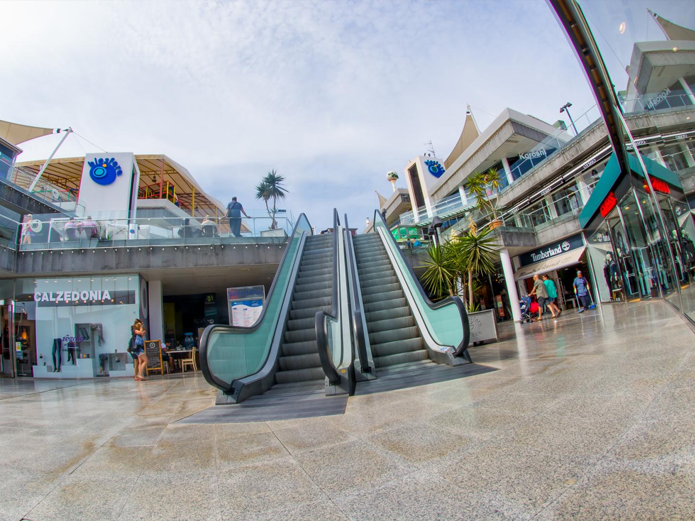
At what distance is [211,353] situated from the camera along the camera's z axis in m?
4.77

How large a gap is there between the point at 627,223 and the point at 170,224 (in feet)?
43.2

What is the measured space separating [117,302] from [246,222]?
505 cm

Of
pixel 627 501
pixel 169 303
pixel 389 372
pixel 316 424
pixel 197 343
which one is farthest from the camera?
pixel 169 303

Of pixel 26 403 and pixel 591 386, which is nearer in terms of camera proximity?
pixel 591 386

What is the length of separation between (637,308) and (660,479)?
8.67 meters

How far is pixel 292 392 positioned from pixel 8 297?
12.9 m

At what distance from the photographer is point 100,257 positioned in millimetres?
12482

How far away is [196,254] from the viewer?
13254 mm

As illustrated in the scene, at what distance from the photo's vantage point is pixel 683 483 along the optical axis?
50.0 inches

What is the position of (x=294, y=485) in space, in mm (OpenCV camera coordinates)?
(-261, 1108, 1865)

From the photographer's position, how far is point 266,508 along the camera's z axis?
5.38ft

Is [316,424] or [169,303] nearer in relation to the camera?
[316,424]

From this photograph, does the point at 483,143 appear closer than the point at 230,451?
No

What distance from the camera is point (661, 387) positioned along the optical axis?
2295mm

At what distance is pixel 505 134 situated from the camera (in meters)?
22.0

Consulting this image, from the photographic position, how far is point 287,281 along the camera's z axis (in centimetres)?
865

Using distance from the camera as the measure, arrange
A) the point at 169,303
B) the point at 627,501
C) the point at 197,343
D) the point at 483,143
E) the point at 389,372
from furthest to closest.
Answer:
the point at 483,143
the point at 169,303
the point at 197,343
the point at 389,372
the point at 627,501

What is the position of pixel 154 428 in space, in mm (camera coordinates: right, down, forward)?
(-1768, 1543, 3459)

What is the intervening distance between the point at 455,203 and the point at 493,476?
23.4 metres

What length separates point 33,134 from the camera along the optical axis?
24.9m

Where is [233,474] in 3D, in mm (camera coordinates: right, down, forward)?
(-632, 1188, 2098)

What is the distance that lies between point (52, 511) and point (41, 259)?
44.3 ft
